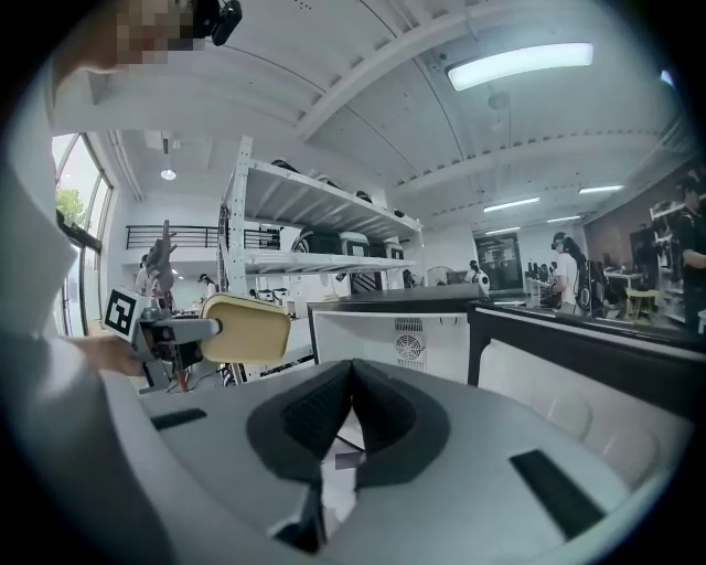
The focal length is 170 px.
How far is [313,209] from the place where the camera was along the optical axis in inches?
45.07

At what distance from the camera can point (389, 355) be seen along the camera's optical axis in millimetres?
526

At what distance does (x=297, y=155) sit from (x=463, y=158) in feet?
7.496

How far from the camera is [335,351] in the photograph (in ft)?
1.600

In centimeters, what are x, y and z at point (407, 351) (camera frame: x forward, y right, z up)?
(48.3, 17.3, -22.3)

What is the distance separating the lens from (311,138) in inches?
54.69

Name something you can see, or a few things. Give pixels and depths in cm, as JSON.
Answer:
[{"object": "container", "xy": [245, 329], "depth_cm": 24.7}]

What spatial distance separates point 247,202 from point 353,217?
2.762ft

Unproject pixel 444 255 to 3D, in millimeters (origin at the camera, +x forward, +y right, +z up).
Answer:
(4669, 2791, 747)

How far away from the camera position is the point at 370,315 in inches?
13.13

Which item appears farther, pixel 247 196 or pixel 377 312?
pixel 247 196

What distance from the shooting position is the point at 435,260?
15.946 ft

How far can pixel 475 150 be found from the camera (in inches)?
64.11

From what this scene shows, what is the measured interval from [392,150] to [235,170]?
6.492 feet

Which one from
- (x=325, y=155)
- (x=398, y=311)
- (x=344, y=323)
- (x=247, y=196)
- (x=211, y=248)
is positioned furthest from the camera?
(x=211, y=248)

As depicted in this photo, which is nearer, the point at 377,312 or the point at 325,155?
the point at 377,312

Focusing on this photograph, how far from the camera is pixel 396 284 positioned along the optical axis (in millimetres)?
2291

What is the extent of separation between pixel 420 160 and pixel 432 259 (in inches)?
136.59
